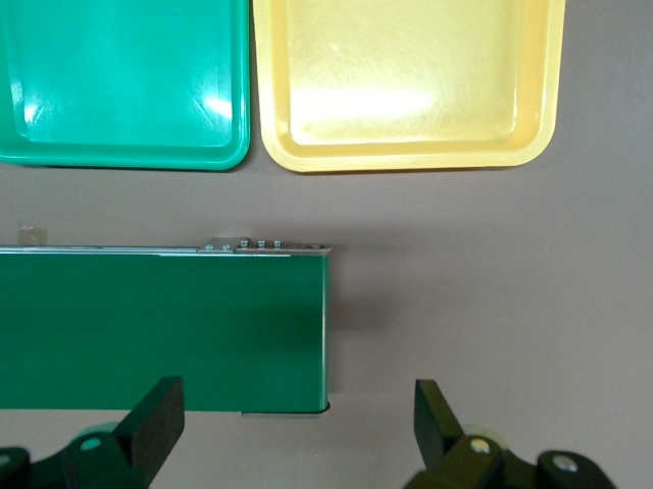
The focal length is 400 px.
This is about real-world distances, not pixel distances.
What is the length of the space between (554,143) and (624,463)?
37.7cm

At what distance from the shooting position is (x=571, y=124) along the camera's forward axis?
0.378 meters

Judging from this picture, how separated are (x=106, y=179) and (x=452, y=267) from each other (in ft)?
1.186

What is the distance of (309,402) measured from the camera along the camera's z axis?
36.6 centimetres

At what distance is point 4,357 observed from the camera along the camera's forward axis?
0.354m

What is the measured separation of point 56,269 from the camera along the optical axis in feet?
1.108

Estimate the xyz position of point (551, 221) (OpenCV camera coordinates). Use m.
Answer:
(0.225, -0.025, 0.396)

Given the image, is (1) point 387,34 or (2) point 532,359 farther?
(2) point 532,359

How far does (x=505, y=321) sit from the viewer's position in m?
0.418

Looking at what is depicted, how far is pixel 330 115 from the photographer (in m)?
0.378

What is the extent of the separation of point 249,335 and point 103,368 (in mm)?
137

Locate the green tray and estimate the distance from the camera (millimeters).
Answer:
[123,157], 367 millimeters

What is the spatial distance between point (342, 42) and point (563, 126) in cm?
22.7

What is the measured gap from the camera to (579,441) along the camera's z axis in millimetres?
446

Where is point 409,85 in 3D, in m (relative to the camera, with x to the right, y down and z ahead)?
(0.076, -0.153, 0.372)

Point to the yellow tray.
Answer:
(408, 157)

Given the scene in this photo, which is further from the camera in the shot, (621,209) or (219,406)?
(621,209)

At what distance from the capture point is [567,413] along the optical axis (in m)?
0.439

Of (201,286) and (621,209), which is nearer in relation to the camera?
(201,286)
